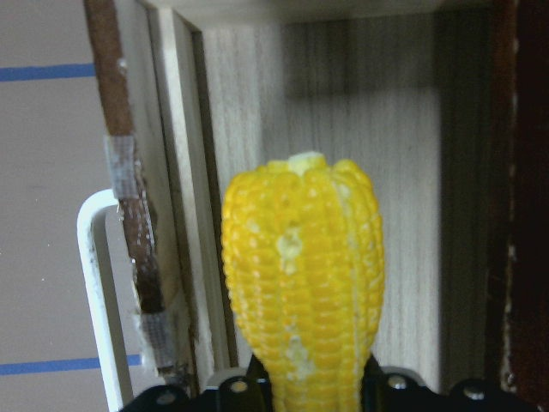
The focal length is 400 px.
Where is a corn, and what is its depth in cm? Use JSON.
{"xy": [302, 240], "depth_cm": 10.8}
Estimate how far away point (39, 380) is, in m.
0.368
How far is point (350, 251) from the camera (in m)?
0.112
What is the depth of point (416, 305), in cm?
22.8
